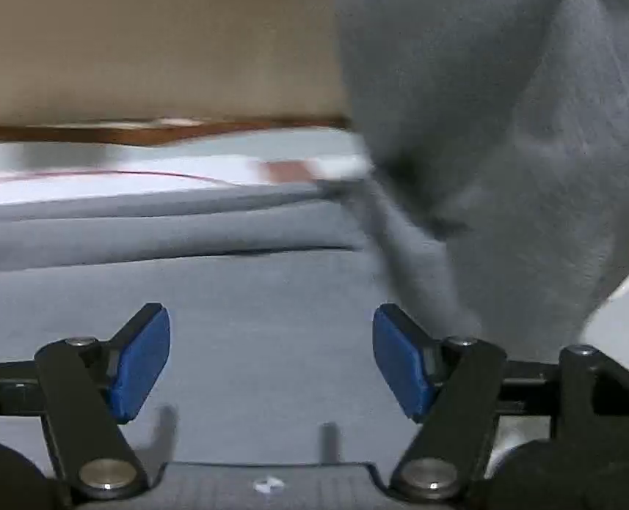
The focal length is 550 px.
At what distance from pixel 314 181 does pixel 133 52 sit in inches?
5.86

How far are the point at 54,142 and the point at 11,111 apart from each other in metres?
0.036

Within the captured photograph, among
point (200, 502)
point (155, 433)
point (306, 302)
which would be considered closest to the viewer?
point (200, 502)

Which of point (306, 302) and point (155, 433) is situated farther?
point (306, 302)

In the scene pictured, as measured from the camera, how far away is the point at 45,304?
241 millimetres

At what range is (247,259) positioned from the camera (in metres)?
0.308

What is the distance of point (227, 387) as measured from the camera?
9.83 inches

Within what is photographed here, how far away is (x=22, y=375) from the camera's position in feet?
0.291

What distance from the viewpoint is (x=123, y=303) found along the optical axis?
259 millimetres

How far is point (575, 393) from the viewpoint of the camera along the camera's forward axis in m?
0.083

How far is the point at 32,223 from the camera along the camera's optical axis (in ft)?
0.857

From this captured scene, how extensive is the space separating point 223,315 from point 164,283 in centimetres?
3.5

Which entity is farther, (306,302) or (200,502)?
(306,302)

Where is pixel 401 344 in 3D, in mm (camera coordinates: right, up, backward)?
(19, -19, -117)

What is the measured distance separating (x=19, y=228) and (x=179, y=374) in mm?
114

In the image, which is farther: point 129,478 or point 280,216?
point 280,216

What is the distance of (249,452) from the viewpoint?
229 millimetres

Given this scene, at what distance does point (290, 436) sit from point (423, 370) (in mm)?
149

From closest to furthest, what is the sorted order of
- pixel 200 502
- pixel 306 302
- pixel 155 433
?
pixel 200 502 → pixel 155 433 → pixel 306 302

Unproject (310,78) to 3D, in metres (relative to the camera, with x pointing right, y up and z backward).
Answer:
(-0.002, 0.126, -0.377)

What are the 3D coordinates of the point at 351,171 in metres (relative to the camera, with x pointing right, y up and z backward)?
(0.028, 0.062, -0.404)

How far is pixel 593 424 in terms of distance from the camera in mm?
72
